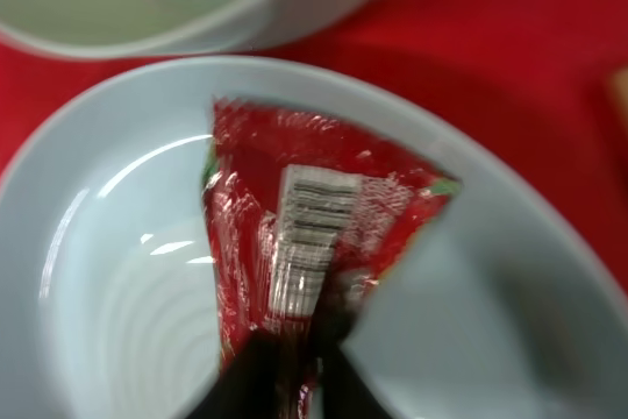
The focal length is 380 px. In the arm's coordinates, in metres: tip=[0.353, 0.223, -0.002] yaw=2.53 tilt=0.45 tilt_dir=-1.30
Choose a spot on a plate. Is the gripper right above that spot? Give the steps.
Plate: pixel (499, 336)
Going straight down, the gripper lands at: (290, 346)
Gap right in the picture ≈ 0.047 m
Gap up in the picture ≈ 0.010 m
Picture right, in the arm's axes = (cos(yaw), sin(yaw)) = (cos(2.53), sin(2.53)) = (-0.819, 0.574)
Picture up, in the arm's axes = (-sin(yaw), cos(yaw)) = (-0.574, -0.819)
Move = gap right * picture right + gap up * picture up = 0.047 * (-0.819, 0.574) + 0.010 * (-0.574, -0.819) = (-0.044, 0.019) m
New position = tip + move = (0.353, 0.223) + (-0.044, 0.019) = (0.309, 0.242) m
Length of the move = sqrt((-0.044)^2 + 0.019^2) = 0.048 m
Lined up (within 0.02 m)? 0.048 >= 0.02, so no
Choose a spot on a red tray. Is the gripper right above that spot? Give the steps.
Red tray: pixel (501, 63)
Going straight down, the gripper lands at: (290, 346)
Gap right in the picture ≈ 0.043 m
Gap up in the picture ≈ 0.067 m
Picture right, in the arm's axes = (cos(yaw), sin(yaw)) = (cos(2.53), sin(2.53)) = (-0.819, 0.574)
Picture up, in the arm's axes = (-sin(yaw), cos(yaw)) = (-0.574, -0.819)
Move = gap right * picture right + gap up * picture up = 0.043 * (-0.819, 0.574) + 0.067 * (-0.574, -0.819) = (-0.074, -0.030) m
New position = tip + move = (0.353, 0.223) + (-0.074, -0.030) = (0.279, 0.193) m
Length of the move = sqrt((-0.074)^2 + (-0.030)^2) = 0.080 m
Lined up (within 0.02 m)? 0.080 >= 0.02, so no
